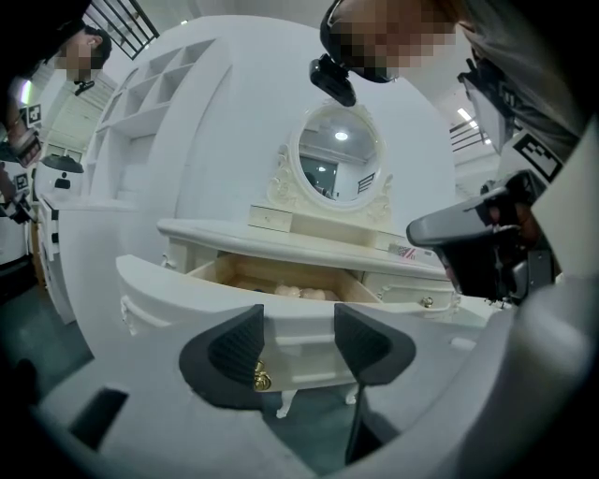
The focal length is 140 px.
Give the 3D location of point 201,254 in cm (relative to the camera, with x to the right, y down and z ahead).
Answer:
(-21.4, 3.7, 27.0)

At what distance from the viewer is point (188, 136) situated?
54.3cm

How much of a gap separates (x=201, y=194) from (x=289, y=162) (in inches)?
18.92

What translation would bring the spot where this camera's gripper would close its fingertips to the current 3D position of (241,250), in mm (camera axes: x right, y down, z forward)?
(-110, -31, 128)

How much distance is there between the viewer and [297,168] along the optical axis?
0.626 m

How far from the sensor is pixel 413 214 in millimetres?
707

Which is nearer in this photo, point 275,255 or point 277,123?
point 275,255

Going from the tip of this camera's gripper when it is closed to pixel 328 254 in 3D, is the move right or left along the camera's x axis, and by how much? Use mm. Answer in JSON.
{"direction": "right", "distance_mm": 45}

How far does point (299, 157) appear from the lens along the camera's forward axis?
24.99 inches

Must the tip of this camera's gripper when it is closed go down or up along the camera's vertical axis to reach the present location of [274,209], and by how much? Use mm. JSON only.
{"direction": "up", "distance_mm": 163}

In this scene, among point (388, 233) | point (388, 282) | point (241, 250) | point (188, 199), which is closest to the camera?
point (241, 250)

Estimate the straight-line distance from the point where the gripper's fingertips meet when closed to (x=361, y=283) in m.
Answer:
0.245

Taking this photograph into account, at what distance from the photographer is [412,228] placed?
0.114 m

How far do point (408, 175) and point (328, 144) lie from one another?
1.694 ft

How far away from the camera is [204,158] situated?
0.613 metres

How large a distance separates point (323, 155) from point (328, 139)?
105 mm

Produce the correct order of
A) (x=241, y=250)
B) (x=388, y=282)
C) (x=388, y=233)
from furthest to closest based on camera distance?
(x=388, y=233)
(x=388, y=282)
(x=241, y=250)

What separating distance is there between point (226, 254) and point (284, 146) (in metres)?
0.579

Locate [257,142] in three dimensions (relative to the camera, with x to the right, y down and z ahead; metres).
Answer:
(-0.215, -0.485, 0.624)

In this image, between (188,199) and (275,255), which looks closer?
(275,255)

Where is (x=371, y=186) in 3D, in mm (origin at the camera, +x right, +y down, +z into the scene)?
(379, -274, 685)

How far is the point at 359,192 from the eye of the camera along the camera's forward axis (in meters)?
0.702

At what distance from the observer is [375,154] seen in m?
0.692

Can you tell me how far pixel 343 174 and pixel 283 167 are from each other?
1.043 ft

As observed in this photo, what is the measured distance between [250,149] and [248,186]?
200 mm

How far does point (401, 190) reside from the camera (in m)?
0.688

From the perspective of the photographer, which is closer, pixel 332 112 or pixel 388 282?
pixel 388 282
